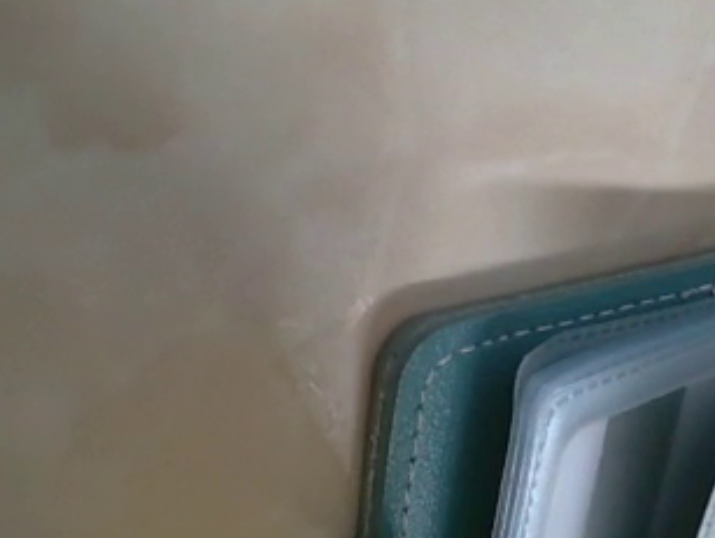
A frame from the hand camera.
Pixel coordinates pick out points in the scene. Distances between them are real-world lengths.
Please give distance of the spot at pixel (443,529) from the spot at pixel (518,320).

0.023 meters.

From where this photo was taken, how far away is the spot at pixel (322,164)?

0.073 meters.

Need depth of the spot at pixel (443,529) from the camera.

0.091 meters.

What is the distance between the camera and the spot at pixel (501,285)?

0.091 meters.

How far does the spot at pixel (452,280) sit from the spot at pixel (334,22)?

0.028 meters.

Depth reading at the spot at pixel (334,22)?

0.069 meters.

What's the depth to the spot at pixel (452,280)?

0.086 meters.

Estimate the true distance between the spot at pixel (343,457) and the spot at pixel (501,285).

0.023 meters.

